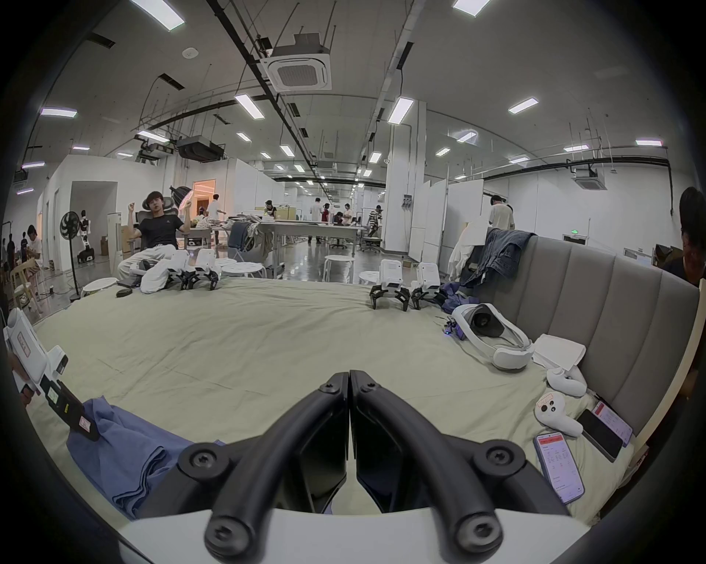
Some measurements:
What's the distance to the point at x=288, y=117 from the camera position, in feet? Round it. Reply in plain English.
Approximately 17ft.
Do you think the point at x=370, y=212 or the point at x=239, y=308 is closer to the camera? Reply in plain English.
It looks like the point at x=239, y=308 is nearer.
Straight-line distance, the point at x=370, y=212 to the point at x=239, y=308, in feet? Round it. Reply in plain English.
The distance is about 22ft.
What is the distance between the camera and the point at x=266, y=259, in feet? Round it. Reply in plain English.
About 8ft.
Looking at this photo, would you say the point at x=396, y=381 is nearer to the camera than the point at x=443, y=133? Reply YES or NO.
YES.
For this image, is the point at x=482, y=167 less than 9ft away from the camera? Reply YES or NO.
NO.
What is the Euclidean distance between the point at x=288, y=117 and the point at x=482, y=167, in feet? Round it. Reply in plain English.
Estimated: 24ft.
